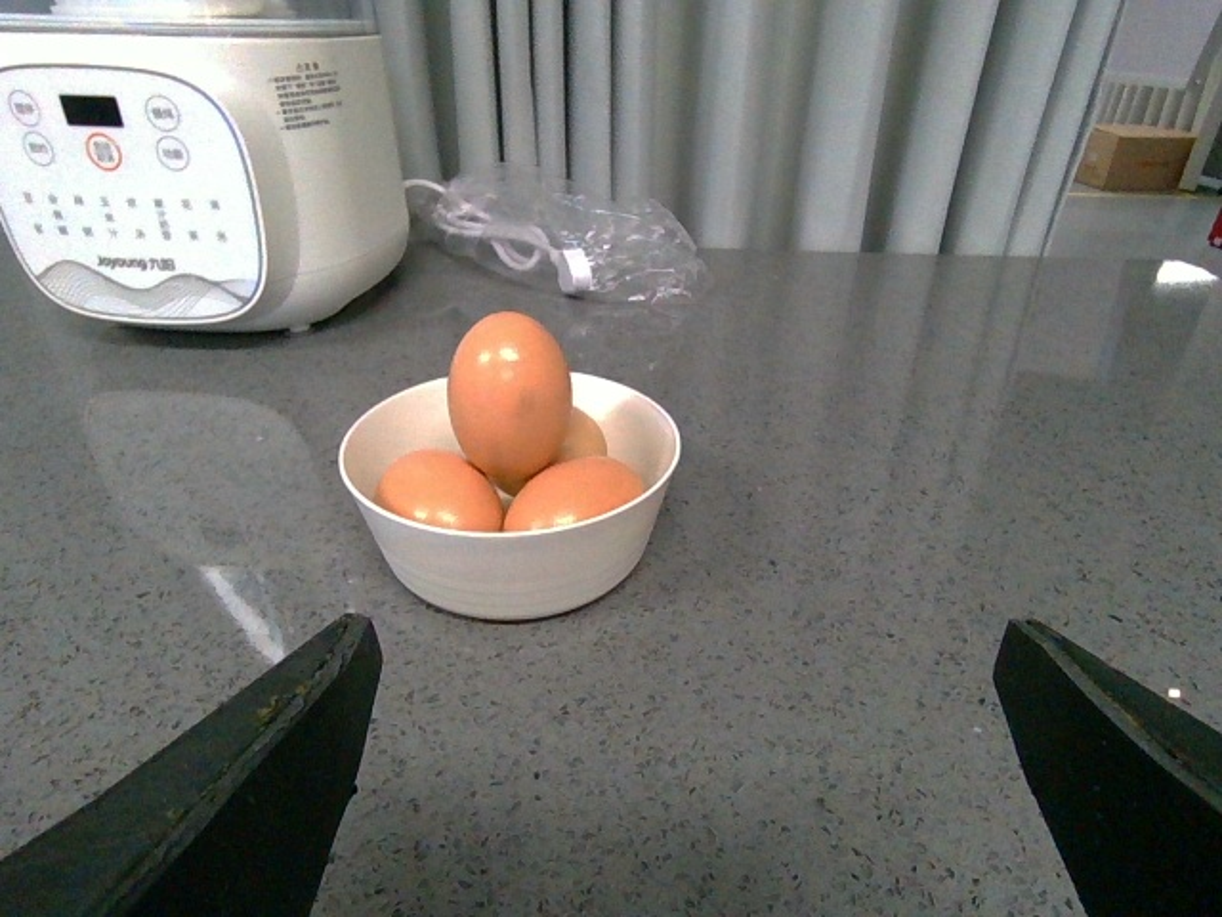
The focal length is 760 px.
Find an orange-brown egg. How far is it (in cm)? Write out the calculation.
Pixel: (430, 486)
Opposite edges: (382, 476), (498, 500)
Size in the image = √((498 - 382)² + (500 - 476)²) = 118 px
Physical size ≈ 4.0 cm
Distance from the camera = focal length · physical size / size in the image = 760 · 4.0 / 118 = 25.8 cm
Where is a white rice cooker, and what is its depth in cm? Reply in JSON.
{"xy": [201, 157], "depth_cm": 38.3}
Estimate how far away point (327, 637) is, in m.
0.091
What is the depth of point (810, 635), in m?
0.253
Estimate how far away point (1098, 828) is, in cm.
8.2
